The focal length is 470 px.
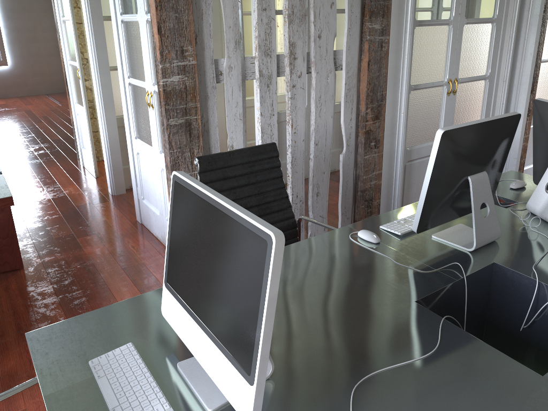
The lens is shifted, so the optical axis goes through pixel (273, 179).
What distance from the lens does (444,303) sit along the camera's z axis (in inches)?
62.8

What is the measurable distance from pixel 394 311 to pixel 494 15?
113 inches

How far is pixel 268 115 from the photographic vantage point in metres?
2.57

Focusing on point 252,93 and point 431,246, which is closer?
point 431,246

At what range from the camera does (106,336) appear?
1.36m

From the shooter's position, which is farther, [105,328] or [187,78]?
[187,78]

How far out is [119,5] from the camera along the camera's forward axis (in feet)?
10.7

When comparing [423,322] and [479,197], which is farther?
[479,197]

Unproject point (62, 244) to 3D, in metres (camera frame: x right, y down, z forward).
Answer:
(-1.59, 0.49, 3.56)

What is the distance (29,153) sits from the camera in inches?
236

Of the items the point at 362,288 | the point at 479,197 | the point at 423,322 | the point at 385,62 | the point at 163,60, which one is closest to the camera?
the point at 423,322

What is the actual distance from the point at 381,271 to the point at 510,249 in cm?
54

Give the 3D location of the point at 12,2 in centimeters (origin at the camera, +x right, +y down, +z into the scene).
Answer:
(-549, -371, 995)

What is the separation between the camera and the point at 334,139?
497 cm

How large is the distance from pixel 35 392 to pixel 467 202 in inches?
81.1

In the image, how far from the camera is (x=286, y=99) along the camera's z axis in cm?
262

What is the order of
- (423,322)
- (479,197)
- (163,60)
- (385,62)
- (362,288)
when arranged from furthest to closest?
(385,62) → (163,60) → (479,197) → (362,288) → (423,322)

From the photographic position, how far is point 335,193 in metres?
4.45

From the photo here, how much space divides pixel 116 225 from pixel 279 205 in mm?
2091

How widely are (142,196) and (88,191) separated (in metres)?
1.17

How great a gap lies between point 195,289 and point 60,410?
1.35 ft

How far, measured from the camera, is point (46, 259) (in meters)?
3.34

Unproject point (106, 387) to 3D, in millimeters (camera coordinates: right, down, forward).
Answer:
(-409, 509, 1158)
